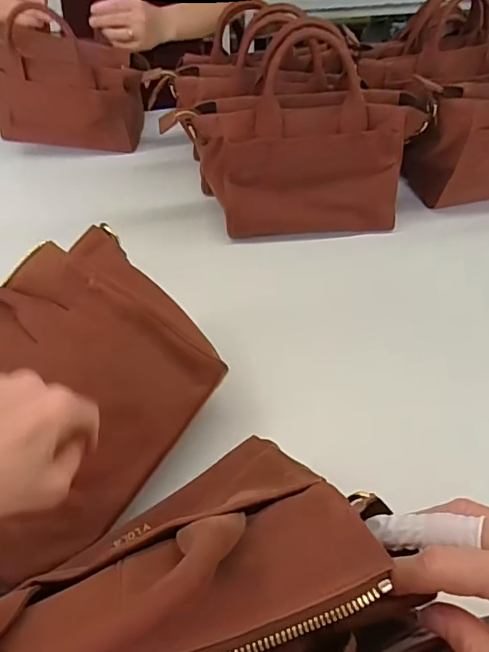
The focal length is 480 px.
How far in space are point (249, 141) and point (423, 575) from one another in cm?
53.2

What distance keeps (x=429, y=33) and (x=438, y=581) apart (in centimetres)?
77.3

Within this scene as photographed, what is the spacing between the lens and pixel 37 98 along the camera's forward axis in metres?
0.80

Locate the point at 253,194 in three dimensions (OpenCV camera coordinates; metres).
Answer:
(0.012, -0.175, 0.640)

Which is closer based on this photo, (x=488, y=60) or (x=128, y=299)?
(x=128, y=299)

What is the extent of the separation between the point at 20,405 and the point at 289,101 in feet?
1.68

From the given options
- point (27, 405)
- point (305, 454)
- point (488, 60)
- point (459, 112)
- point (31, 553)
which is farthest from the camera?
point (488, 60)

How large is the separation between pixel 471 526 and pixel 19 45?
34.67 inches

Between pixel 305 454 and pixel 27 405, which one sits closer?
pixel 27 405

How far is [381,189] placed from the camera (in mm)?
644

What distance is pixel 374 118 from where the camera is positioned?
606 mm

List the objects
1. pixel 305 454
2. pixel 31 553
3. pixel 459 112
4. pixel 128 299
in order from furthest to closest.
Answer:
pixel 459 112 > pixel 305 454 > pixel 128 299 > pixel 31 553

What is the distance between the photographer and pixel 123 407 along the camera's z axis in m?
0.39

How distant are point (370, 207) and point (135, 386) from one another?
42.1 centimetres

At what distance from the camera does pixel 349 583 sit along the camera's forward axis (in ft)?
0.66

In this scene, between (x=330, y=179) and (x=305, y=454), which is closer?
(x=305, y=454)

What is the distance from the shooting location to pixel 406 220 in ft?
2.31

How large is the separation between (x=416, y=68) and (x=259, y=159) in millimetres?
311

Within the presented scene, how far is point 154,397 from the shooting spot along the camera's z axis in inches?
15.84

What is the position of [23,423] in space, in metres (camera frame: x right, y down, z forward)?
(-0.113, 0.050, 0.246)

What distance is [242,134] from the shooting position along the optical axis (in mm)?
607

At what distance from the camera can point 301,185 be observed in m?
0.63

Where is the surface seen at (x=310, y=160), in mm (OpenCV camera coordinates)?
(85, -212, 615)
